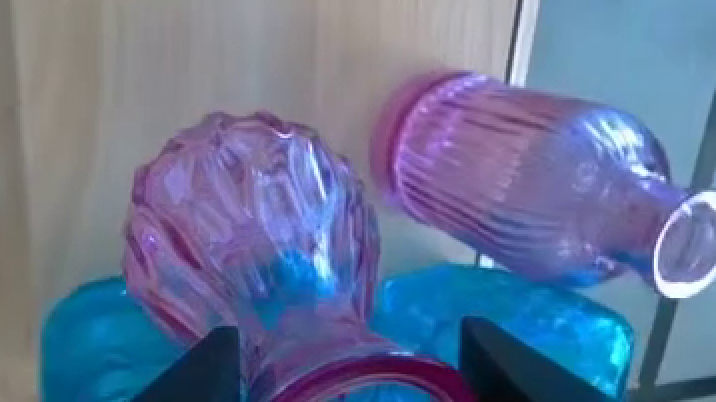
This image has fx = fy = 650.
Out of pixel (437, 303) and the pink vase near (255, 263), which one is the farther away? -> Pixel (437, 303)
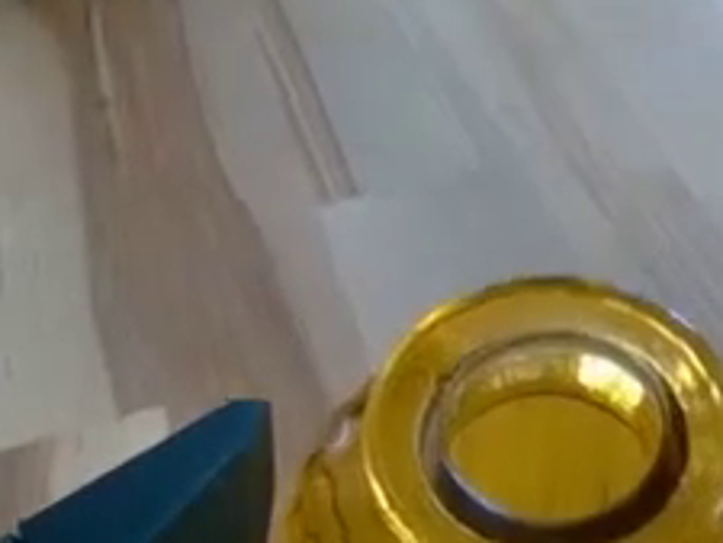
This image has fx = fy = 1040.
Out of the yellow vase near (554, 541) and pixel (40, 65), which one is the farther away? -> Pixel (40, 65)
